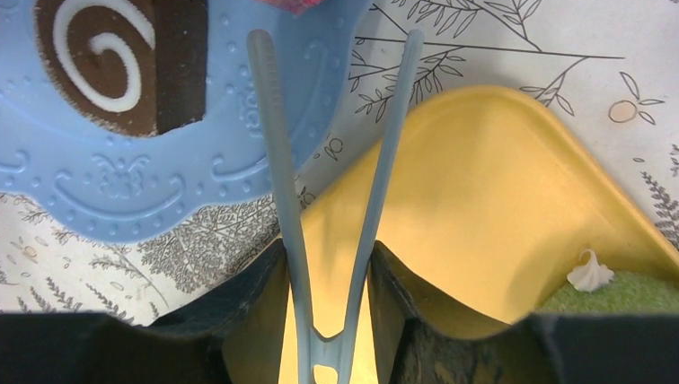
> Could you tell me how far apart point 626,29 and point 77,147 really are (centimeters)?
About 22.7 cm apart.
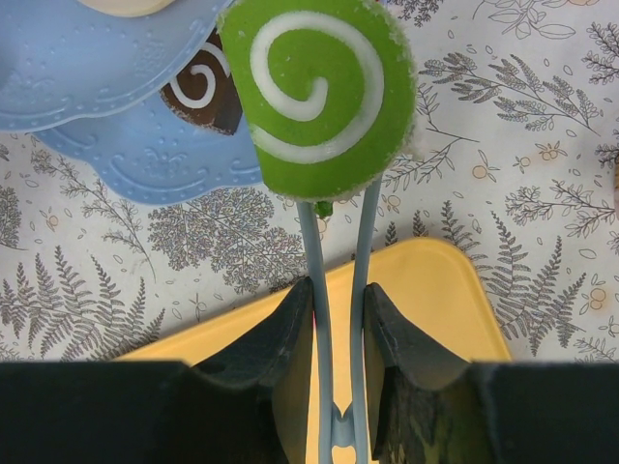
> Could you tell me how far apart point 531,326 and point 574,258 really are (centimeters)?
About 5.0 cm apart.
